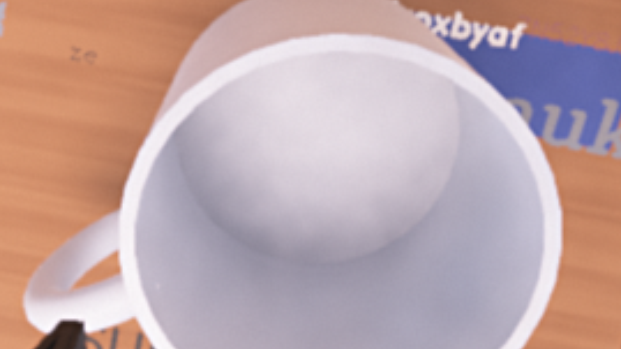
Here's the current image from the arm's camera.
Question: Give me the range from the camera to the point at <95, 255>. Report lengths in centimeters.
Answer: 21.1 cm.

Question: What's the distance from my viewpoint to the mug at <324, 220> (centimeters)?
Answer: Roughly 23.9 cm from the viewpoint.

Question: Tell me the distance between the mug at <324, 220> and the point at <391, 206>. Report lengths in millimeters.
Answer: 20 mm or so.

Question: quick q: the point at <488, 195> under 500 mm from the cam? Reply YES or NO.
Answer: YES

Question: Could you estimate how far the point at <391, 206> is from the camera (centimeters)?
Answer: The depth is 23.8 cm.

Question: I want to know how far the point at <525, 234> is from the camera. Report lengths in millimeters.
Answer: The camera is 174 mm from the point at <525, 234>.

